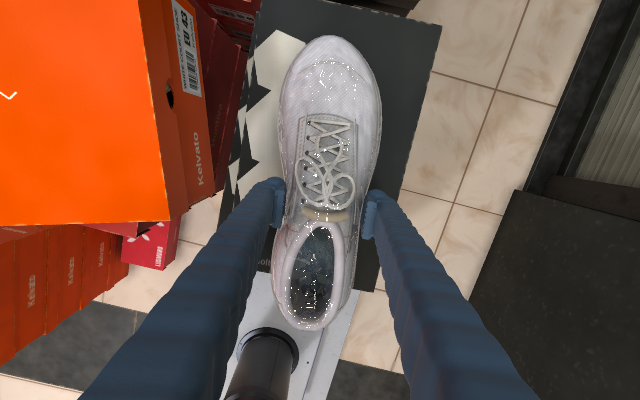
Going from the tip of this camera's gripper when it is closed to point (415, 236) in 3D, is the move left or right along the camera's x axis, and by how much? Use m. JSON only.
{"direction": "right", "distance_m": 0.057}

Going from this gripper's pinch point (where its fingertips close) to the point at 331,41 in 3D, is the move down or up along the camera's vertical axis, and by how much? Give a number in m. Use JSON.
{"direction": "up", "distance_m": 0.164}

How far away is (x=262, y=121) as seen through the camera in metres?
0.36

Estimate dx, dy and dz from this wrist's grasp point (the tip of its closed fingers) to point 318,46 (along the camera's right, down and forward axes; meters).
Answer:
(-0.006, -0.160, -0.017)

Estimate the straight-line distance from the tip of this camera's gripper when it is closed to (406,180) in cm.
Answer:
79.2

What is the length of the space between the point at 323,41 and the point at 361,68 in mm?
46

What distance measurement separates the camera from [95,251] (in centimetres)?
91.1

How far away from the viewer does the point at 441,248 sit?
42.59 inches

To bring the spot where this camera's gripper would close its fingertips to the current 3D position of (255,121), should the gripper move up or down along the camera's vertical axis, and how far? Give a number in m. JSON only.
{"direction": "up", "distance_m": 0.107}

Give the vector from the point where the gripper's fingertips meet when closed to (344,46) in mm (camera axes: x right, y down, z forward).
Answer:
(20, -160, -16)

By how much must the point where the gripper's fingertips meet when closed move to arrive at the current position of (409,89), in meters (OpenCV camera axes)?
(0.106, -0.143, 0.052)

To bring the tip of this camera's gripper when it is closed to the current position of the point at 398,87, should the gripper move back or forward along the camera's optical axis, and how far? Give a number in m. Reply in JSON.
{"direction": "forward", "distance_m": 0.052}

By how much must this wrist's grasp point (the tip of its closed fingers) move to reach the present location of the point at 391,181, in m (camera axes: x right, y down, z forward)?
(0.090, -0.031, 0.076)

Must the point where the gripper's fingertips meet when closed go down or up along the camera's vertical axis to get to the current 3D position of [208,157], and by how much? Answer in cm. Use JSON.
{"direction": "up", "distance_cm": 5.9}

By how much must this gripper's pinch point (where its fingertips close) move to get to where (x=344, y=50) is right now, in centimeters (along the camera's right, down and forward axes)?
(2.0, -15.5, -1.7)

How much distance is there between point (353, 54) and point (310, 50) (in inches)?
1.70

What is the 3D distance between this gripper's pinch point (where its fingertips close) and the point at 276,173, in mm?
106

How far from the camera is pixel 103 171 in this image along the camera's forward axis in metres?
0.24

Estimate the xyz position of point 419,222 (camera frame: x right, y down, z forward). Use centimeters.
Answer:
(36.6, 8.3, 106.2)
